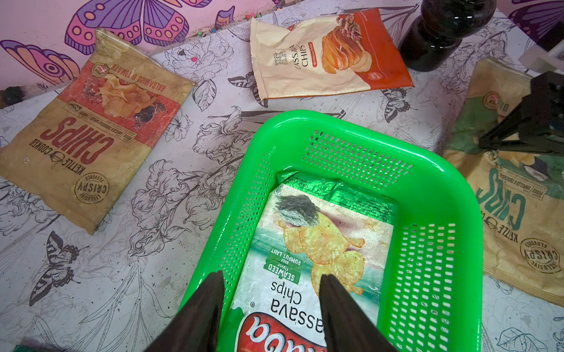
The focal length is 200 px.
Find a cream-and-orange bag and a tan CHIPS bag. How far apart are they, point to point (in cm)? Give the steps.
Cream-and-orange bag: at (332, 55), depth ≈ 37.7 cm
Tan CHIPS bag: at (75, 157), depth ≈ 31.5 cm
Gap in the image plane ≈ 46.7 cm
Depth gap = 37.7 − 31.5 = 6.2 cm
Total distance = √(gap in the image plane² + depth gap²) = √(46.7² + 6.2²) = 47.1 cm
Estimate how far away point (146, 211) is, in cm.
31.2
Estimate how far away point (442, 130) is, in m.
0.35
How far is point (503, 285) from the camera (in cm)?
28.2
